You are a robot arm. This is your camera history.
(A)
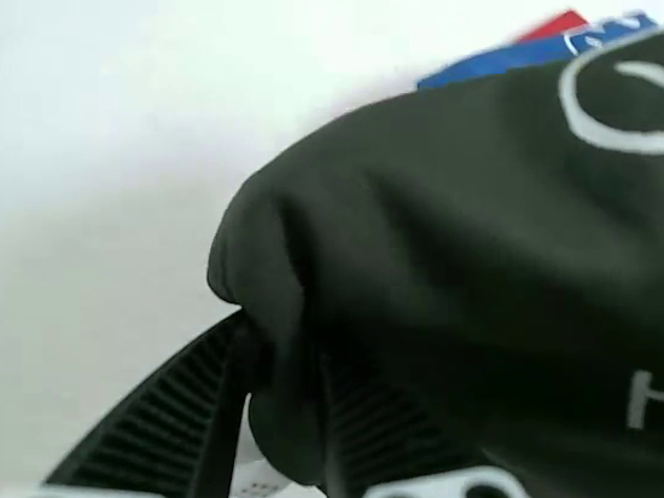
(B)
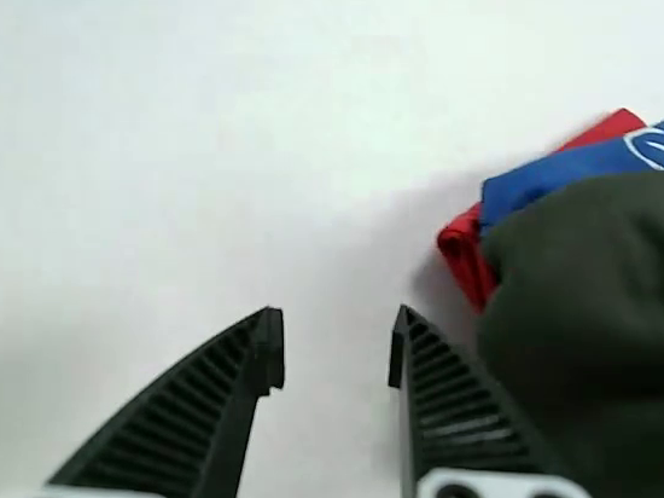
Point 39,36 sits 10.7 inches from the camera.
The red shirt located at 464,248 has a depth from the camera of 9.6 inches.
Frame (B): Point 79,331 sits 9.3 inches from the camera.
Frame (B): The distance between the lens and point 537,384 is 6.9 inches.
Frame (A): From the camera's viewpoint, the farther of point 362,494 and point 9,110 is point 9,110.
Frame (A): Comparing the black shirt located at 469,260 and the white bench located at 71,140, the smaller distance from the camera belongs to the black shirt.
